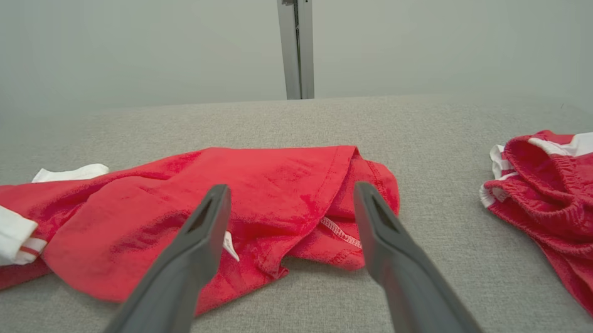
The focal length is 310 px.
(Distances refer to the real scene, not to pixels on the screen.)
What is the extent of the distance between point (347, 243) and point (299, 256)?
4.4 cm

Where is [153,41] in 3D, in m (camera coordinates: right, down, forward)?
(-0.362, -0.317, 0.760)

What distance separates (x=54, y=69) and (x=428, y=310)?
3.516 feet

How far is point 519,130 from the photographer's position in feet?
1.281

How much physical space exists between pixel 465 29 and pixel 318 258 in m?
0.687

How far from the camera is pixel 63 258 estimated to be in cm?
21.8

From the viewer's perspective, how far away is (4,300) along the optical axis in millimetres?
237

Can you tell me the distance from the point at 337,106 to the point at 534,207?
0.950 ft

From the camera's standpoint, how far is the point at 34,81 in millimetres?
840

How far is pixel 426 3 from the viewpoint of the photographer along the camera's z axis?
2.186ft

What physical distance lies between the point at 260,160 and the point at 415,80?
2.034ft

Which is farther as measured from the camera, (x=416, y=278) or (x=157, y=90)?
(x=157, y=90)

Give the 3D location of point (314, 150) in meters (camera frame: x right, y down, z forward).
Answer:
(0.017, -0.016, 0.308)

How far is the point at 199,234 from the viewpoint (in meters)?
0.083

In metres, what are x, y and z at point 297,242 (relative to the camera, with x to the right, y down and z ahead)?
(0.001, 0.055, 0.226)

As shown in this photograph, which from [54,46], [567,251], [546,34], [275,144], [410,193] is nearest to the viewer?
[567,251]

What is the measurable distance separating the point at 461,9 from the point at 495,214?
57.1cm

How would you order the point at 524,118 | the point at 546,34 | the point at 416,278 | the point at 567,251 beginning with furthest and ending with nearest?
the point at 546,34 > the point at 524,118 > the point at 567,251 > the point at 416,278

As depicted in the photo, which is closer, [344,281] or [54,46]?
[344,281]

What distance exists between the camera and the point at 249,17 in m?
0.716

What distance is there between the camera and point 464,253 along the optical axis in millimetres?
246

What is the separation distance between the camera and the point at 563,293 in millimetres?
218

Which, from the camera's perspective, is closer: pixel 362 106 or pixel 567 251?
pixel 567 251
